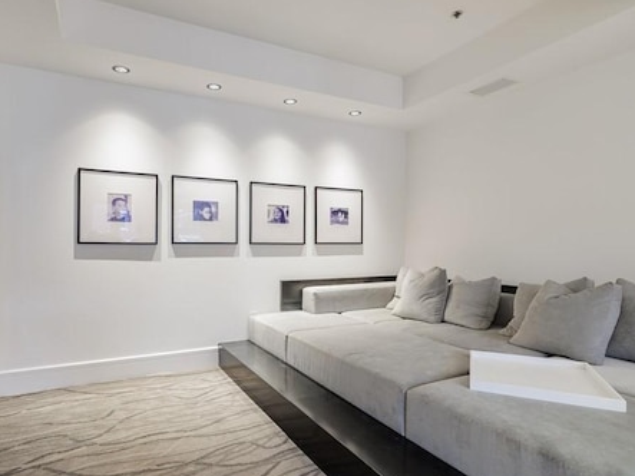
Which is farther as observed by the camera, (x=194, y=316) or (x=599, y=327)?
(x=194, y=316)

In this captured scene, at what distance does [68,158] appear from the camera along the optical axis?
3.13 meters

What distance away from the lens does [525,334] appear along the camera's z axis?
2688 millimetres

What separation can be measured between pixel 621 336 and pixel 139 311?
3.49m

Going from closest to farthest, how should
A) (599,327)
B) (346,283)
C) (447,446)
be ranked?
(447,446)
(599,327)
(346,283)

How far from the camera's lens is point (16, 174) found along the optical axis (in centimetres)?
295

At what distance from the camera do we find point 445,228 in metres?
4.46

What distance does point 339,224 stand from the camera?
14.7 feet

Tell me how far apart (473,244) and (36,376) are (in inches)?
161

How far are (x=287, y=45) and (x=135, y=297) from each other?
2.55m

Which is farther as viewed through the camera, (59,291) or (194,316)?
(194,316)

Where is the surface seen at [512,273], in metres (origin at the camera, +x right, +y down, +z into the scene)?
(1.79, 0.33, 3.75)

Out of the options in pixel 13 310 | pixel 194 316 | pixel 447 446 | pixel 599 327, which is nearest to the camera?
pixel 447 446

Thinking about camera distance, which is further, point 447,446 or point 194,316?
point 194,316

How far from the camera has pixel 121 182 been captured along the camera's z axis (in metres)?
3.29

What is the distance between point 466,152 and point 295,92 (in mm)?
1884

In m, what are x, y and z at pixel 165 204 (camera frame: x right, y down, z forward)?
(-1.38, -0.30, 3.50)

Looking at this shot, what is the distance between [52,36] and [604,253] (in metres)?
4.20

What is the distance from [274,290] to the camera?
13.3 ft

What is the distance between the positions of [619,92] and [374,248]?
258cm

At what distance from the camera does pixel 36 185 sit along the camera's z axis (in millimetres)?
3018

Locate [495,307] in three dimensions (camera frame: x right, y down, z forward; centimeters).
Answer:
(149, 59, 341)

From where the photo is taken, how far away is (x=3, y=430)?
2330 millimetres
